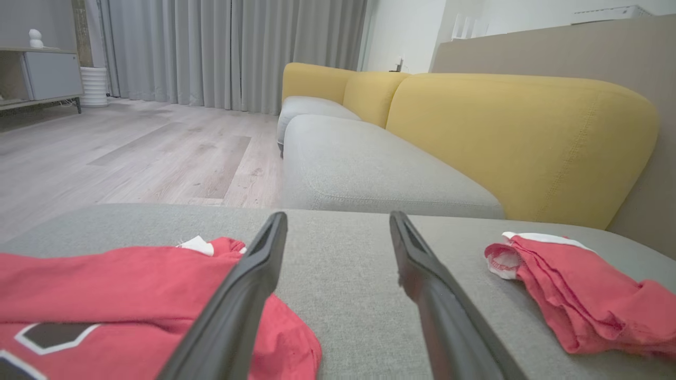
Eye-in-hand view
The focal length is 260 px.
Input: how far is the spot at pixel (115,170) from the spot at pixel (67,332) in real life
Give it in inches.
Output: 59.9in
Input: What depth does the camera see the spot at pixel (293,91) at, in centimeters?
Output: 278.6cm
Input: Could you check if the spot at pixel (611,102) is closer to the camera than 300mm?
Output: no
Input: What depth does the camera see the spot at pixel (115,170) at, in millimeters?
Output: 1258mm
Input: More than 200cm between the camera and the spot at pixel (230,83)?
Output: yes
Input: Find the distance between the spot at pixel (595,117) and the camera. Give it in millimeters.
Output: 563mm
